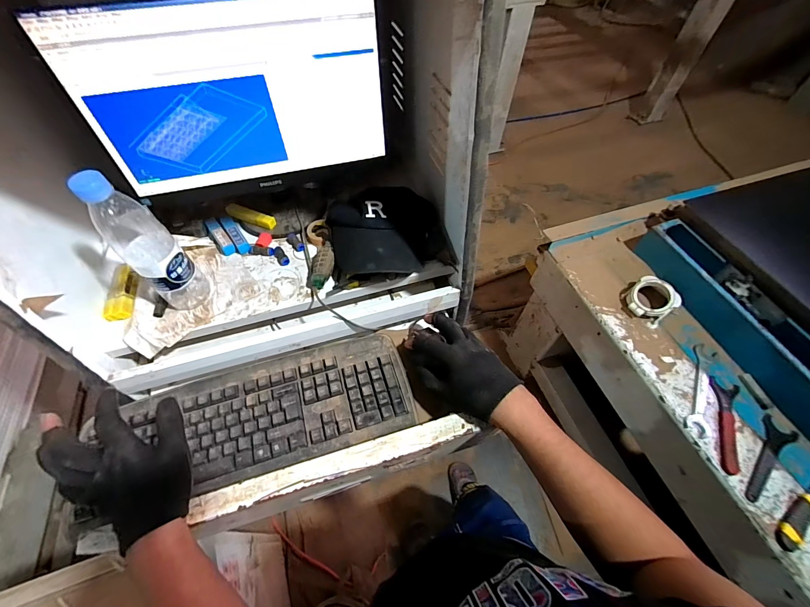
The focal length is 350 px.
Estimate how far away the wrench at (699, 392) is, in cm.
91.9
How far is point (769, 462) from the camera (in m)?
0.803
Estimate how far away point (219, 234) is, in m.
0.611
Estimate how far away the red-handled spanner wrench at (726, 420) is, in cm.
86.6
